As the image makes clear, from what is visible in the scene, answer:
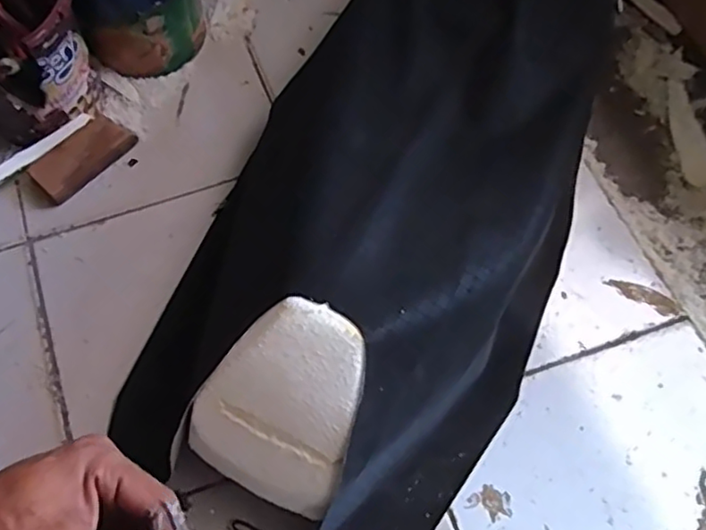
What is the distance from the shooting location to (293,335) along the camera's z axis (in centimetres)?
44.5

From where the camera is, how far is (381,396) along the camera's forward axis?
1.500 feet

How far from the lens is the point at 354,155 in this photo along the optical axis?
53.1cm

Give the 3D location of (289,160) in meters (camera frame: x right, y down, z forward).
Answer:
(-0.058, -0.093, 0.564)

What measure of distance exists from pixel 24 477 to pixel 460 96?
1.576 feet

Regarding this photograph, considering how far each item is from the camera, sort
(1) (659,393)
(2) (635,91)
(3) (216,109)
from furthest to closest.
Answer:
(2) (635,91) → (3) (216,109) → (1) (659,393)

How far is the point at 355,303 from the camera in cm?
46.2

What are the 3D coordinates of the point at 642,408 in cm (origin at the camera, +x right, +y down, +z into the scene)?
(25.7, 12.9, 60.7)

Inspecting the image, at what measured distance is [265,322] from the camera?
45.3 cm

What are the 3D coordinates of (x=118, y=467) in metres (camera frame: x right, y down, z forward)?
(-0.115, 0.100, 0.298)

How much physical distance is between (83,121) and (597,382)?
579 millimetres

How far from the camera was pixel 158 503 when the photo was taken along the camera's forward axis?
29.4 centimetres

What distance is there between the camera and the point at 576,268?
0.658 meters

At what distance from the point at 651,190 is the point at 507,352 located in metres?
0.282

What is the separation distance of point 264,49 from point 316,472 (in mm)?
512

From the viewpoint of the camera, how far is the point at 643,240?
69.1 centimetres

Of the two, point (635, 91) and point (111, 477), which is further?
point (635, 91)

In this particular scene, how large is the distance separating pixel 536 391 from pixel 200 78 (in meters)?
0.497

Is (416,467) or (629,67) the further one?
(629,67)

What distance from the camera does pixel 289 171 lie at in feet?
1.816

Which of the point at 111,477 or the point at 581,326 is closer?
the point at 111,477

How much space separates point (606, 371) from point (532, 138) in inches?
8.91

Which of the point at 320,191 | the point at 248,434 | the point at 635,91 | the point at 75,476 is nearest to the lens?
the point at 75,476
